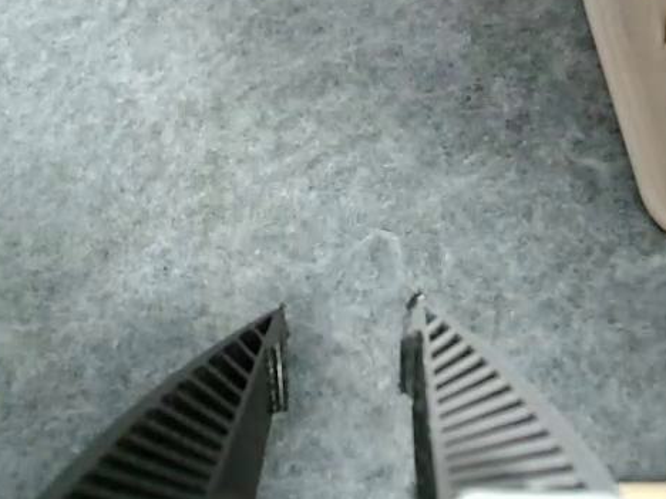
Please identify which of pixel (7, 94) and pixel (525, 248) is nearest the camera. pixel (525, 248)
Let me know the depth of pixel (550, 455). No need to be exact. 3 in
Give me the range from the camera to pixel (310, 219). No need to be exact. 7 in
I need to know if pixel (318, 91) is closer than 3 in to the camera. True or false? false
